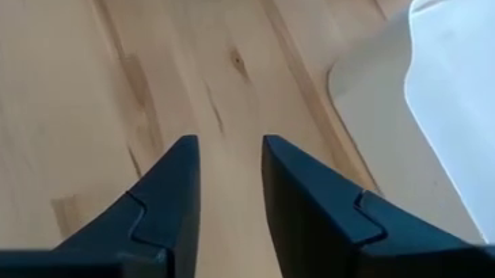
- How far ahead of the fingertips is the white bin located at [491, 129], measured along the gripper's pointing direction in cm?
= 20.1
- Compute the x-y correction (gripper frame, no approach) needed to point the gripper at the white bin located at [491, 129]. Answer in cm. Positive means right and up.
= [20.9, -9.2]
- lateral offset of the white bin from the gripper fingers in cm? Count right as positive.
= 20.9
